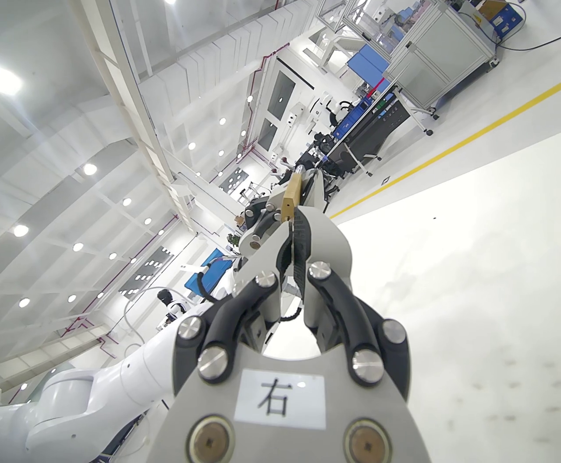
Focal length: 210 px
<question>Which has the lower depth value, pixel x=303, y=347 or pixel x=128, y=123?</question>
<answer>Pixel x=303, y=347</answer>
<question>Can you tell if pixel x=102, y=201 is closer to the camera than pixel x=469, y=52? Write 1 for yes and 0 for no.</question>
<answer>0</answer>
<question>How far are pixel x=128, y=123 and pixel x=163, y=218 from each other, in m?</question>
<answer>Around 3.33 meters</answer>
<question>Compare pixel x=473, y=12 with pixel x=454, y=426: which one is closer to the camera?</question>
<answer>Pixel x=454, y=426</answer>
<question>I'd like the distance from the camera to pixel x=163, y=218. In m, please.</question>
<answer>Around 5.70 meters</answer>
